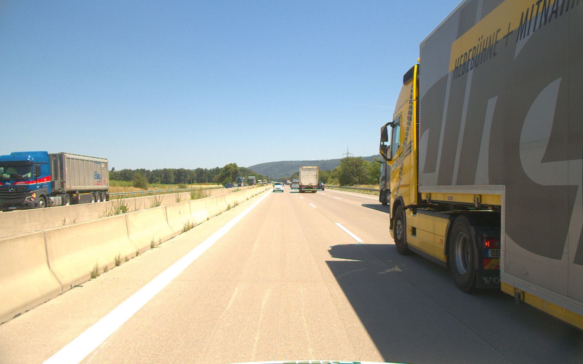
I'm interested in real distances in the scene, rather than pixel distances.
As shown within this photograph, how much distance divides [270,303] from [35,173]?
3132 centimetres

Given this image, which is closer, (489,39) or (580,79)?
(580,79)

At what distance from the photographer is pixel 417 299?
650 centimetres

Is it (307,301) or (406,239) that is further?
(406,239)

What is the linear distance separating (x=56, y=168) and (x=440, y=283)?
33218mm

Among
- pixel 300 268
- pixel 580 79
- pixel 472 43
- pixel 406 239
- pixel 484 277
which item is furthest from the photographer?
pixel 406 239

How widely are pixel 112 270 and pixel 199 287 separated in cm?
214

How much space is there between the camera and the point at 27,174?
1232 inches

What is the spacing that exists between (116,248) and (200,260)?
1590 millimetres

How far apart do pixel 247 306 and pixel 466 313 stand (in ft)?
8.58

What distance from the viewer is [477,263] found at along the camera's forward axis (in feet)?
22.1

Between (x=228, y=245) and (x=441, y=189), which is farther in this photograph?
(x=228, y=245)

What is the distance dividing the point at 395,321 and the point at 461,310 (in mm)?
986

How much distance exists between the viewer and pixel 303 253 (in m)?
10.6

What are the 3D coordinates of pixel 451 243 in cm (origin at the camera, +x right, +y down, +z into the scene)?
(241, 96, 760)

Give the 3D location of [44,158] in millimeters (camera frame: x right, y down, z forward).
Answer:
(-17092, -1359, 33302)

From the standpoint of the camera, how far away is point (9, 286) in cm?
564

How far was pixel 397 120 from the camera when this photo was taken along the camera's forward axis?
416 inches

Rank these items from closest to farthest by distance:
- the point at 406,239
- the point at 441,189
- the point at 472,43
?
1. the point at 472,43
2. the point at 441,189
3. the point at 406,239

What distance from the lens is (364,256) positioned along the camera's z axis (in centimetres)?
1016

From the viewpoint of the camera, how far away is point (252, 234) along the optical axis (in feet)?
46.5

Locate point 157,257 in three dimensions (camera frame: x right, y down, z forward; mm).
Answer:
(-2801, 1509, 9923)

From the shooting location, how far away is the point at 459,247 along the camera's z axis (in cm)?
727
